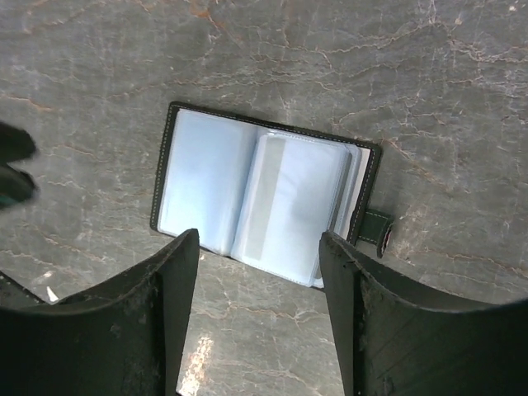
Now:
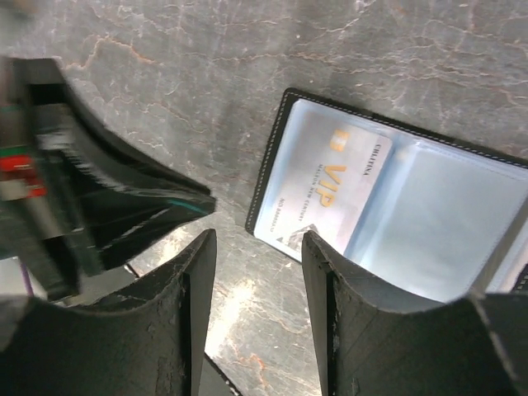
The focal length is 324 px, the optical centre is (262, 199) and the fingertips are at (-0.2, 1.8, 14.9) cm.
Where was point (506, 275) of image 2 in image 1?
[343, 220]
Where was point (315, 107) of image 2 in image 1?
[194, 117]
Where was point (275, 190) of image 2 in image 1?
[170, 186]
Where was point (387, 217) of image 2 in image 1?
[258, 190]
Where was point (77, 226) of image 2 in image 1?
out of view
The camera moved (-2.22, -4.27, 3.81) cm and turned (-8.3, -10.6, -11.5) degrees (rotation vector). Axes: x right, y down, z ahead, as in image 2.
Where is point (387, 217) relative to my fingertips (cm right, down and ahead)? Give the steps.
Same point in image 1: (258, 190)
Lens distortion: small
Without the rotation = (258, 190) rotated by (8.3, 10.6, 11.5) degrees = (325, 148)
Disparity in y = 148 − 217 = -69 px
Pixels from centre = 148 − 199 = -51 px
Depth = (focal length × move down − pixels from centre × move ahead) ÷ disparity = (324 × (-4.27) − (-51) × 3.81) ÷ (-69) = (-1383.48 − (-194.31)) ÷ (-69) = -1189.17 ÷ (-69) = 17.2 cm
Right of the camera = (x − centre x) × depth ÷ focal length = (387 − 262) × 17.2 ÷ 324 = 6.6 cm
Down from the camera = (y − centre y) × depth ÷ focal length = (217 − 199) × 17.2 ÷ 324 = 1.0 cm
From the fingertips = (right, down, depth) − fingertips = (6.6, 1.0, 17.2) − (-0.2, 1.8, 14.9) = (6.8, -0.8, 2.3) cm
Would closing now pinch that exact spot? no
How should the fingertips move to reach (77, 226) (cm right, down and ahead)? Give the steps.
Same point in image 1: out of view, so can't triangulate
Depth by eye ≈ 14.4 cm
Right of the camera = (x − centre x) × depth ÷ focal length = (77 − 262) × 14.4 ÷ 324 = -8.2 cm
Down from the camera = (y − centre y) × depth ÷ focal length = (226 − 199) × 14.4 ÷ 324 = 1.2 cm
From the fingertips = (right, down, depth) − fingertips = (-8.2, 1.2, 14.4) − (-0.2, 1.8, 14.9) = (-8.0, -0.6, -0.5) cm
Would closing now pinch that exact spot? no
